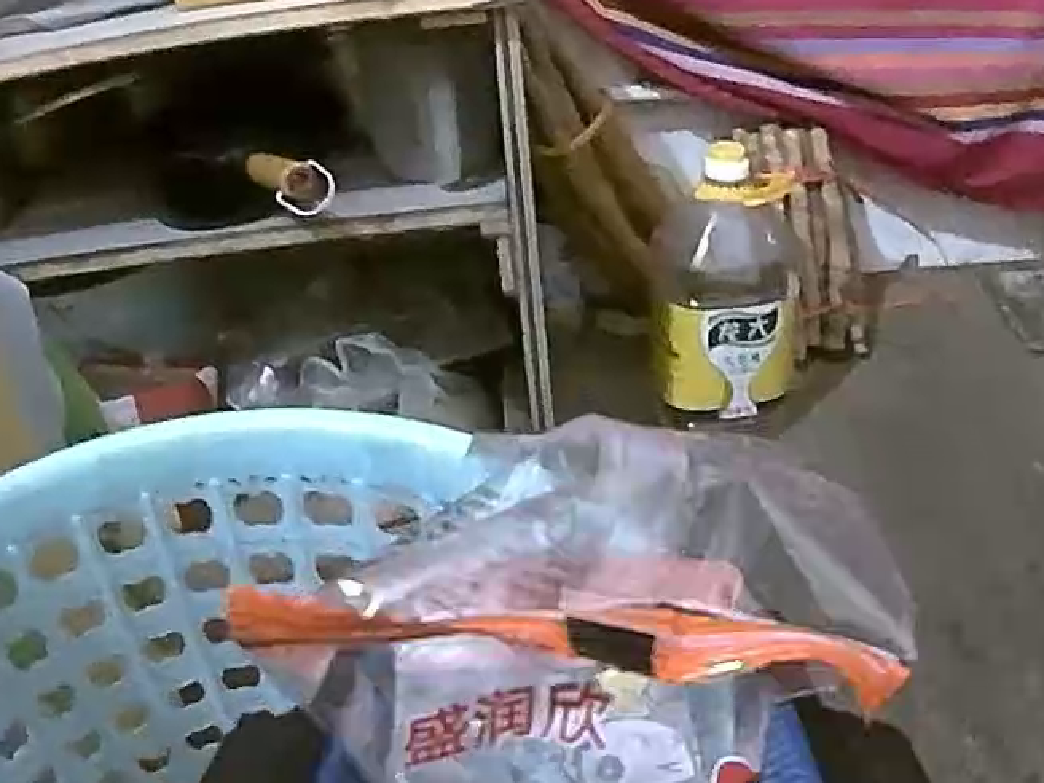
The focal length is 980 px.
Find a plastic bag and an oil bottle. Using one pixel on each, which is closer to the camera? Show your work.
Plastic bag: at (576, 654), depth ≈ 9.5 cm
Oil bottle: at (727, 322), depth ≈ 103.6 cm
Depths: 9.5 < 103.6
Closer: plastic bag
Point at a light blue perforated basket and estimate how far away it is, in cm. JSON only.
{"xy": [80, 574], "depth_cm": 28.7}
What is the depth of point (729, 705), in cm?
9.8
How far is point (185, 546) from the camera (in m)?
0.304
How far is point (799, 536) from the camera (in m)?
0.107
